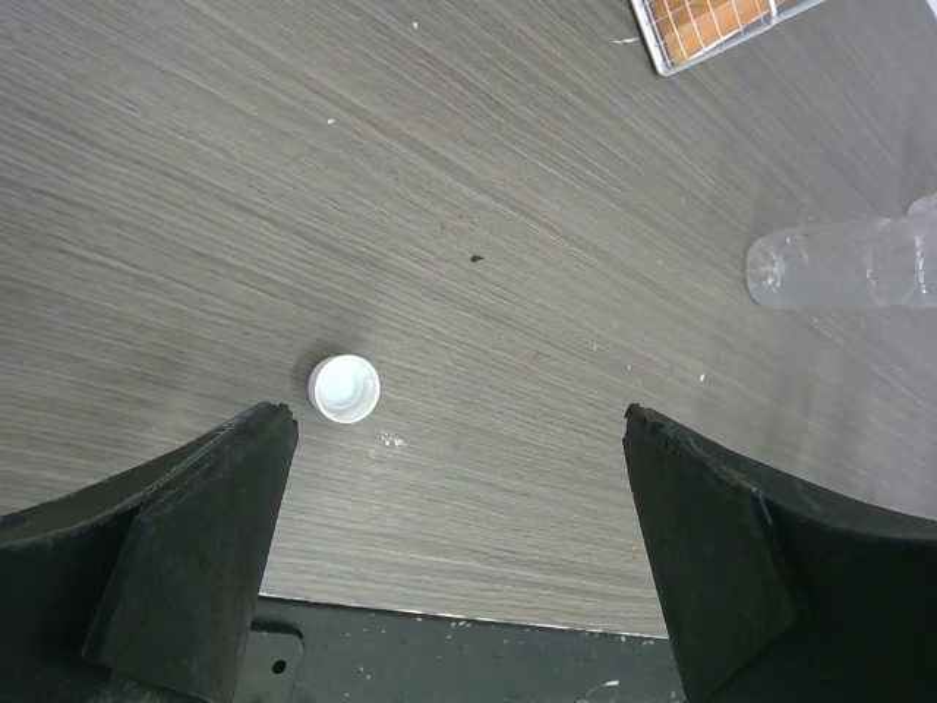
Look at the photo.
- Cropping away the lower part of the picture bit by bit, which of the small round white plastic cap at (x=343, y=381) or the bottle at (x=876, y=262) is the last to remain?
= the bottle
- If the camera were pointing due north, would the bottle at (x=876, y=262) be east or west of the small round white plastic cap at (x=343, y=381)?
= east
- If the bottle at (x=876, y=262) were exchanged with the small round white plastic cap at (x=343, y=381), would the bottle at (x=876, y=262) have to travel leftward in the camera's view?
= yes
